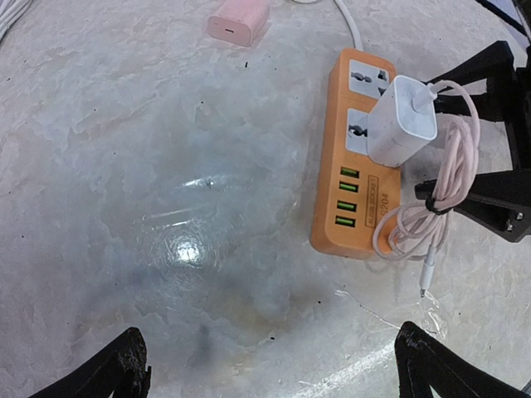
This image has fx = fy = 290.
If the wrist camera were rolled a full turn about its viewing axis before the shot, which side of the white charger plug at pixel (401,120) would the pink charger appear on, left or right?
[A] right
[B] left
B

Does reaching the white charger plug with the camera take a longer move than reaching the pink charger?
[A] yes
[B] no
B

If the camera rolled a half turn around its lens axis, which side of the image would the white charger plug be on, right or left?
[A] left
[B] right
A

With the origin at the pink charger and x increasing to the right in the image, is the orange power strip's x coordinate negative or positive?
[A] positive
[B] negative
A

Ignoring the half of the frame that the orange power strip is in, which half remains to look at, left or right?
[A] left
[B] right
A

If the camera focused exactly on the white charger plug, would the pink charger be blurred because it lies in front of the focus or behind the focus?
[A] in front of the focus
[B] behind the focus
B

